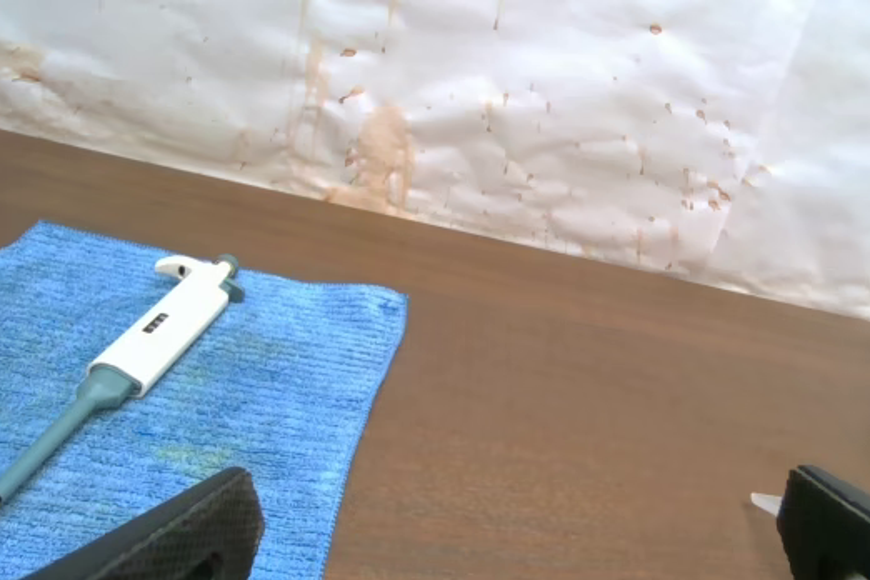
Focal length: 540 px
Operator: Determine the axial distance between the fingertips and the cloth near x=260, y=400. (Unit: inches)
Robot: Roughly 7.1 in.
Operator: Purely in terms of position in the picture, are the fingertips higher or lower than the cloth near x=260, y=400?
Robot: Lower.
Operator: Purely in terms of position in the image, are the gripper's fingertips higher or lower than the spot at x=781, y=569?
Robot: Higher.
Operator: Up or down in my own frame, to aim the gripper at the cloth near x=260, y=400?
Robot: Down.
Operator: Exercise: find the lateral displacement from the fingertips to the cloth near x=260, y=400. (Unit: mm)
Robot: Left 159 mm.
